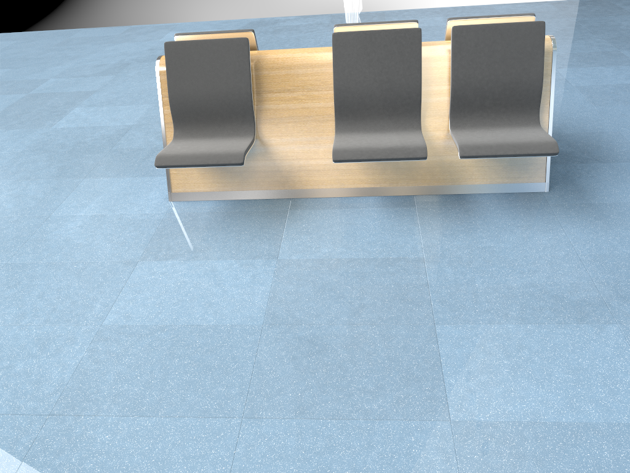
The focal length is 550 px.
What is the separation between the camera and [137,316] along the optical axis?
2492 mm

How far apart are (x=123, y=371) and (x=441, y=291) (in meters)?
1.41

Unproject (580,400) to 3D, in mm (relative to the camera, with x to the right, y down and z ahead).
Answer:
(941, 581, 1935)

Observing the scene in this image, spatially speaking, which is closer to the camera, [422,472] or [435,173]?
[422,472]

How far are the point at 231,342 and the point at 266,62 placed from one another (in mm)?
1687

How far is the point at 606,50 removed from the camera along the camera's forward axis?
5394 mm

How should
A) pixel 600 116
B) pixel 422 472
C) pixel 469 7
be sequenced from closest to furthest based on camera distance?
pixel 422 472 < pixel 600 116 < pixel 469 7

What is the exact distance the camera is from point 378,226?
2989mm

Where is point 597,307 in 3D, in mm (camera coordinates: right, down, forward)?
(1206, 301, 2332)

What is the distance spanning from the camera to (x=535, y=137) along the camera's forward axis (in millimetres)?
2859

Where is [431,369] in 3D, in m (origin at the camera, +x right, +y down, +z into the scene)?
(0.45, 0.51, 2.11)

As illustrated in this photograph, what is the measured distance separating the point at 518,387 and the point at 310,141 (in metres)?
1.83

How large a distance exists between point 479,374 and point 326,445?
2.13 ft

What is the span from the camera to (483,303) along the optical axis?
2.40m

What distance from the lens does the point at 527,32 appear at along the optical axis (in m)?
2.93

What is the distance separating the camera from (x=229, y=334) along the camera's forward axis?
235cm

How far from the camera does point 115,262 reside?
287 cm

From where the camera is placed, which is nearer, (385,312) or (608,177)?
(385,312)

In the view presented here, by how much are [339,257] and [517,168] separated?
1.22 metres

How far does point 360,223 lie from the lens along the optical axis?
3.02m

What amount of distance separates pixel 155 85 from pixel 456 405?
4598mm

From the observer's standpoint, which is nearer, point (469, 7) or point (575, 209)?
point (575, 209)

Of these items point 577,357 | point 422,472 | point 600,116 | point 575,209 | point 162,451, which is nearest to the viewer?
point 422,472
